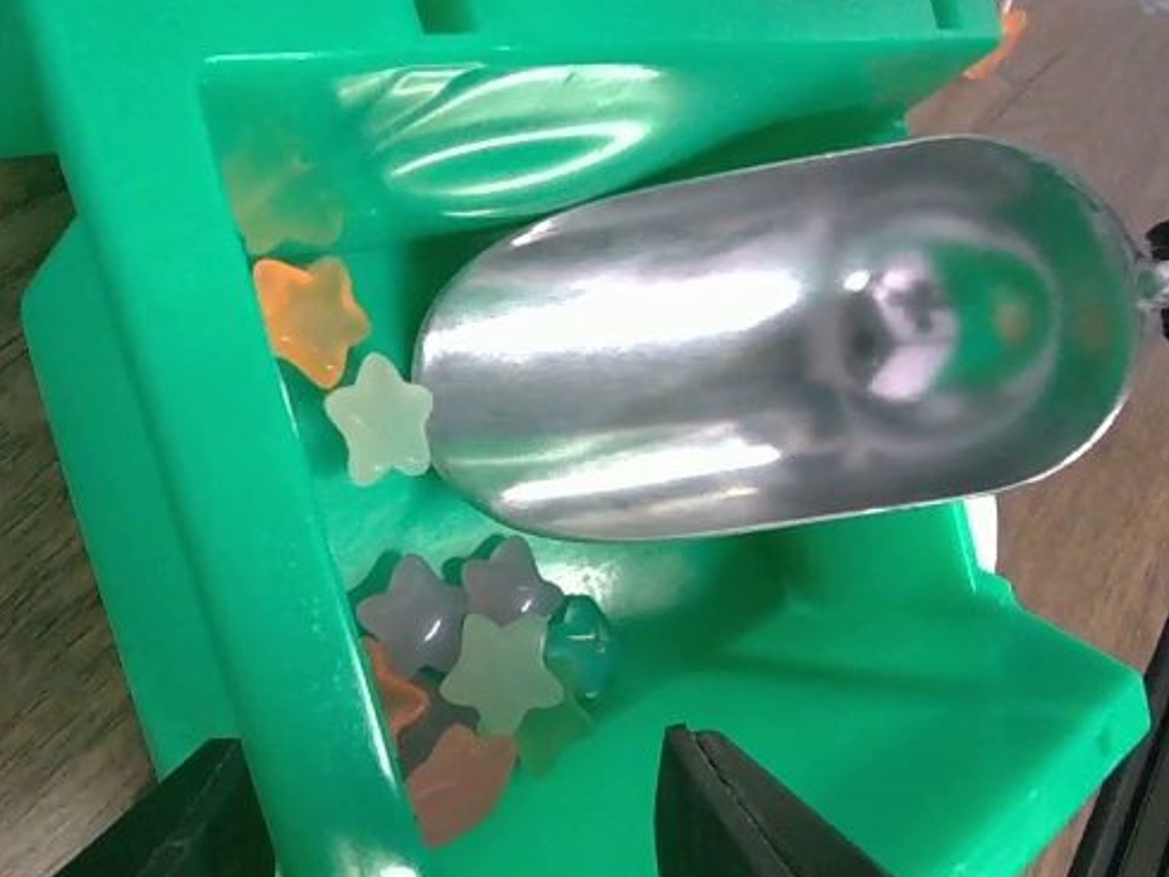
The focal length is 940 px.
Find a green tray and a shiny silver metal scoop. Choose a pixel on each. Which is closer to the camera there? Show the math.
Green tray: at (364, 65), depth ≈ 8.0 cm
Shiny silver metal scoop: at (907, 323), depth ≈ 15.1 cm
Compare the depths: 8.0 < 15.1
Answer: green tray
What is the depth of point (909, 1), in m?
0.129
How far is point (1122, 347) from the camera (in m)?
0.142
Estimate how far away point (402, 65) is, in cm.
8.2
